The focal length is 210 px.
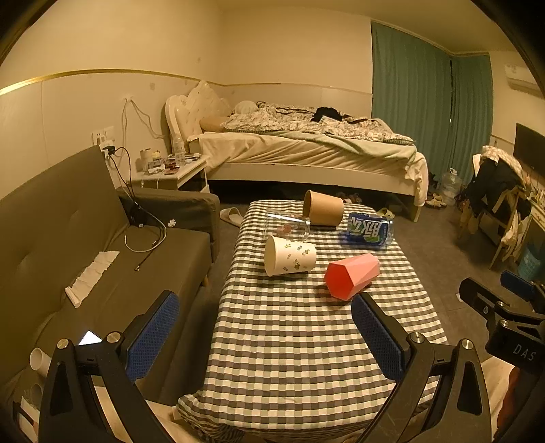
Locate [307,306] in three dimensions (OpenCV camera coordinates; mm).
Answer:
(70, 120, 323)

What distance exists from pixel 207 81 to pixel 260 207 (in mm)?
2225

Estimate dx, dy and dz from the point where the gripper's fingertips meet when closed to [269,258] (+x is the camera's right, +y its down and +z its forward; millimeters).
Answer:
(8, 8, 233)

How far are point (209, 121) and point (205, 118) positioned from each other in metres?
0.098

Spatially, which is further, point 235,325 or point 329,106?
point 329,106

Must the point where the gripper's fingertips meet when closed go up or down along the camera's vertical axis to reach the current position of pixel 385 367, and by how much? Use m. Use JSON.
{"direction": "down", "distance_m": 0.022}

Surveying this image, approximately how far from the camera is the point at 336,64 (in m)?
2.057

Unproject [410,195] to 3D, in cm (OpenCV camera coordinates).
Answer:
(122.1, -32.3, 143.4)

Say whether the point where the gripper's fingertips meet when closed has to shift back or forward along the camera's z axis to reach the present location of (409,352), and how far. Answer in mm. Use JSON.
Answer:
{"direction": "back", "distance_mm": 75}

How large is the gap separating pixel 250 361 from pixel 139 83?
61.94 inches

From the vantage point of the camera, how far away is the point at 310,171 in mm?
1453

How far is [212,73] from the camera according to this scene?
2.006 metres

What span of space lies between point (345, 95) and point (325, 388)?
314.9 centimetres

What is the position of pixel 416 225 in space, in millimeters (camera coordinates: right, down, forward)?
(1345, -72, 1514)

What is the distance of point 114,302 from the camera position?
530mm

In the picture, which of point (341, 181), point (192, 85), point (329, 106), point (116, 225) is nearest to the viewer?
point (116, 225)

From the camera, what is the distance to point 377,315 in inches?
3.21

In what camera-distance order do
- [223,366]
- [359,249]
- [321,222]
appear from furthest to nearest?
[321,222]
[359,249]
[223,366]

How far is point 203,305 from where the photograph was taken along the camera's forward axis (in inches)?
36.16

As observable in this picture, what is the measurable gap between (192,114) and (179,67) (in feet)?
1.695

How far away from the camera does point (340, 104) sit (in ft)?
7.790

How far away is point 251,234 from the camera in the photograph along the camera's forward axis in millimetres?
491

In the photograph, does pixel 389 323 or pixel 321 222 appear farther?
pixel 321 222

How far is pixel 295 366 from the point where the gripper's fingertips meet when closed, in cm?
18.3

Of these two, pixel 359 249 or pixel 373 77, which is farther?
pixel 373 77

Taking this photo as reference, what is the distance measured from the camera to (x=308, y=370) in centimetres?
23.1

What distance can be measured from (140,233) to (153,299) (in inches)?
16.35
